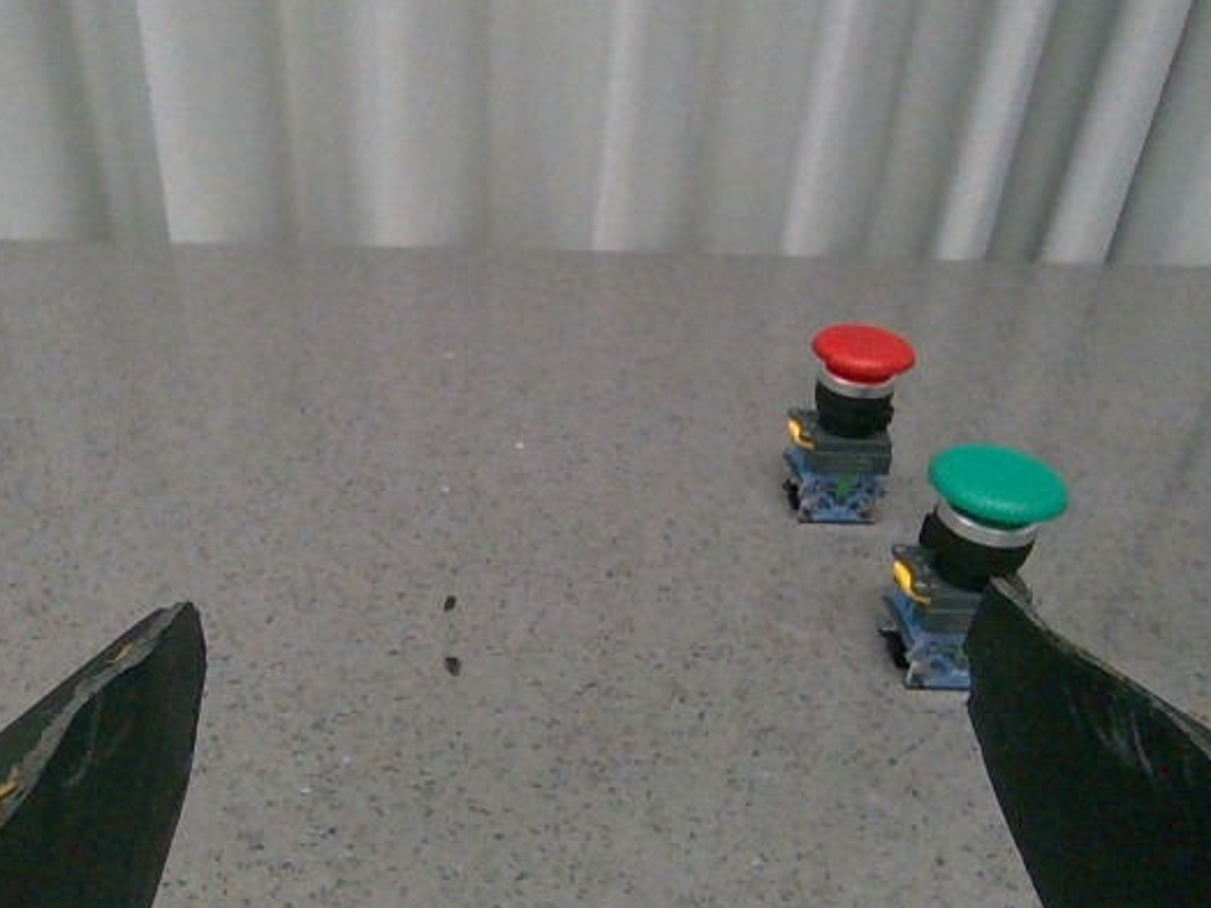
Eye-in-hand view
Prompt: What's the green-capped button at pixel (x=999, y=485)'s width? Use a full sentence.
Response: Side to side, the width of the green-capped button at pixel (x=999, y=485) is about 3.6 cm.

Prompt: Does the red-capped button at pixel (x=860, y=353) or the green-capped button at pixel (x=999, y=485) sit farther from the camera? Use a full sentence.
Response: For the red-capped button at pixel (x=860, y=353) versus the green-capped button at pixel (x=999, y=485), the deeper object is the red-capped button.

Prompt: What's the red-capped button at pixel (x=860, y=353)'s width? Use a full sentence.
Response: The red-capped button at pixel (x=860, y=353) measures 3.6 cm across.

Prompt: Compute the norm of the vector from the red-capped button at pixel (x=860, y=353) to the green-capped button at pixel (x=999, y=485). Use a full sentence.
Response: Going straight from the red-capped button at pixel (x=860, y=353) to the green-capped button at pixel (x=999, y=485) covers 9.3 cm.

